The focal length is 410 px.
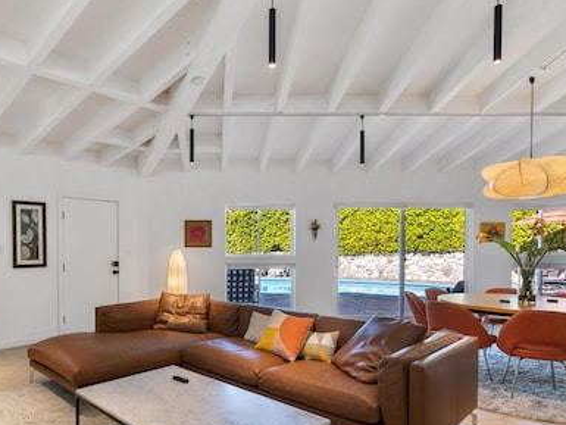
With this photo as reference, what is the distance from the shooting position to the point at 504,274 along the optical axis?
24.4 ft

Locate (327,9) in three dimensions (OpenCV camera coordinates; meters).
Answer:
(0.32, -1.61, 3.52)

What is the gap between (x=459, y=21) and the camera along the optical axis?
3.84 metres

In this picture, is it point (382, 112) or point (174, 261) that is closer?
point (382, 112)

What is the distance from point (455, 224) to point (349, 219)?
5.91 feet

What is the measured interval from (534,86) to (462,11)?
217 cm

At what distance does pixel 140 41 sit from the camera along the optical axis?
10.2ft

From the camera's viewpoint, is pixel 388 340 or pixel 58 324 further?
pixel 58 324

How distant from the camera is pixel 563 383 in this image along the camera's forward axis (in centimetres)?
432

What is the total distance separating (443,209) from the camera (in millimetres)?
7481

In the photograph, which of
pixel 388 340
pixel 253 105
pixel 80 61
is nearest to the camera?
pixel 388 340

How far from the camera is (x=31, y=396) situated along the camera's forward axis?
3.20 m

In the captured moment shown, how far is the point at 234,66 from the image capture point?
162 inches

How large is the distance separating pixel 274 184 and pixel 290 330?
3.69m

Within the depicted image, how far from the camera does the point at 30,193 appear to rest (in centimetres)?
495

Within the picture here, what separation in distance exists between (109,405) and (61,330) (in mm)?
3577

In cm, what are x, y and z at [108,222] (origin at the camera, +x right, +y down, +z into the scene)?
(-264, 15, 586)

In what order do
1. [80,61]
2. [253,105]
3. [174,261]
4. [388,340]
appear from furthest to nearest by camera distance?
[174,261]
[253,105]
[80,61]
[388,340]

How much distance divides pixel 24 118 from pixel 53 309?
2.51 metres

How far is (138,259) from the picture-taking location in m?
6.26

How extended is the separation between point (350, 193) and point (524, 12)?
372cm

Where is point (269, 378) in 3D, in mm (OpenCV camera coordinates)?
(-109, 1224, 2986)

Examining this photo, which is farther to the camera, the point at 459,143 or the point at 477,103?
the point at 459,143
